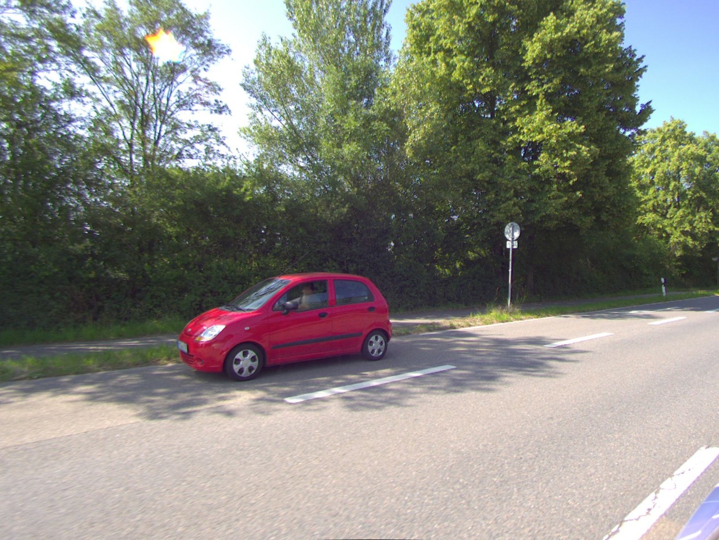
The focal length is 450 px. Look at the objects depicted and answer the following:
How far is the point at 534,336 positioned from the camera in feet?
34.3

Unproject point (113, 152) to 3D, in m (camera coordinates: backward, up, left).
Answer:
(-15.36, 3.83, 8.31)

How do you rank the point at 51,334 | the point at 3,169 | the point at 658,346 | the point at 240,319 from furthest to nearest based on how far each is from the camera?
the point at 3,169 > the point at 51,334 > the point at 658,346 > the point at 240,319

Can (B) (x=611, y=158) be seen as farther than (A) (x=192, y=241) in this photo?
Yes

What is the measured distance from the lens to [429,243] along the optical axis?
18.5 meters

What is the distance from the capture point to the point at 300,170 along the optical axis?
1581cm

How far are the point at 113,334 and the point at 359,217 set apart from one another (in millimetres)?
8810

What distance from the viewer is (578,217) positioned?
19371mm

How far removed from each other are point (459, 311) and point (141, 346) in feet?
37.4

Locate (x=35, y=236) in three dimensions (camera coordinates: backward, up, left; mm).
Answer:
(-12100, 854, 8568)

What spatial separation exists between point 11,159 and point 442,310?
14.9 metres

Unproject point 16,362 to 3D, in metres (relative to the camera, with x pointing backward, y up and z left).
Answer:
(-7.19, -1.39, 5.36)

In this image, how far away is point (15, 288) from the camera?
10654 millimetres

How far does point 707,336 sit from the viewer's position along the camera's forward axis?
1018 centimetres

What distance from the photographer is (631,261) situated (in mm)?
31197

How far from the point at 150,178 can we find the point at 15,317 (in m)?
4.42

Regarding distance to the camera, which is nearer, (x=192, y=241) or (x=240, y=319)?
(x=240, y=319)

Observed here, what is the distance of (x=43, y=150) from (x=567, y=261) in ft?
85.4

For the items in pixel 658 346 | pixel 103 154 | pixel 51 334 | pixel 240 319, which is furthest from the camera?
pixel 103 154

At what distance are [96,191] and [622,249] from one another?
1180 inches

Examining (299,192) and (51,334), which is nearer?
(51,334)

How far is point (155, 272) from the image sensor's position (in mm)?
12636

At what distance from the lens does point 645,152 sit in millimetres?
39553
